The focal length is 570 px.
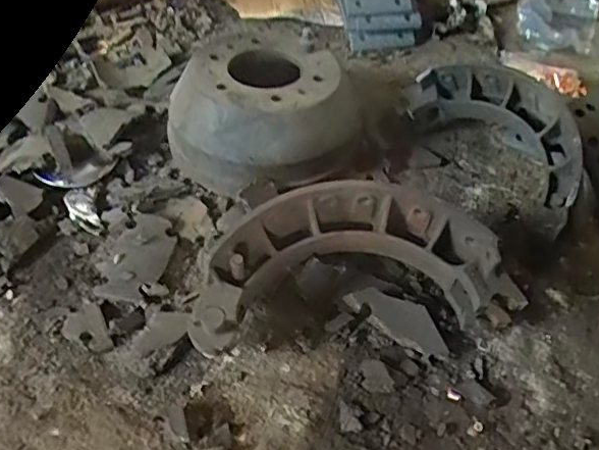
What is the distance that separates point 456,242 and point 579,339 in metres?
0.197

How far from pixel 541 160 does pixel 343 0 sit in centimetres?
65.9

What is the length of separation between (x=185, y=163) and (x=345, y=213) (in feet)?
0.971

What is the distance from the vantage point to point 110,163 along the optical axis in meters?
0.893

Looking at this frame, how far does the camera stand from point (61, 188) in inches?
33.73

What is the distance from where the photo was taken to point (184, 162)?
87.4cm

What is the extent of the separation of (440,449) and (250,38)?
696 millimetres

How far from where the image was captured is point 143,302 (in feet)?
2.322

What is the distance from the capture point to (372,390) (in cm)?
62.0

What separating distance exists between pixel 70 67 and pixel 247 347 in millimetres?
727

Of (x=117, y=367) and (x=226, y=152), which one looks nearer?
(x=117, y=367)

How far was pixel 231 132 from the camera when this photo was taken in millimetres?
802

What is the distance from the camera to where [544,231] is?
74.3 centimetres

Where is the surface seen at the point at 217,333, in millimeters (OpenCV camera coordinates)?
(-87, 115, 603)

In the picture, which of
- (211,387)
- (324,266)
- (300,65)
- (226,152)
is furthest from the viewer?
(300,65)

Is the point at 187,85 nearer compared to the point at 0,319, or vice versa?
the point at 0,319

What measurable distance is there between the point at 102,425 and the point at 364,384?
0.281m

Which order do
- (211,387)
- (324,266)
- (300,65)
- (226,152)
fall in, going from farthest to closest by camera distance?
1. (300,65)
2. (226,152)
3. (324,266)
4. (211,387)

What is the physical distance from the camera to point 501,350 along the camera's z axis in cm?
66.9

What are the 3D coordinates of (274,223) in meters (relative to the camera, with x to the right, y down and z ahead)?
(-0.029, -0.001, 0.665)

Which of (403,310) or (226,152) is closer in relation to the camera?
(403,310)

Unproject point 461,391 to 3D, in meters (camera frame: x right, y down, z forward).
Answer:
(0.180, 0.184, 0.628)

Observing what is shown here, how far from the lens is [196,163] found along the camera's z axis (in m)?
0.849
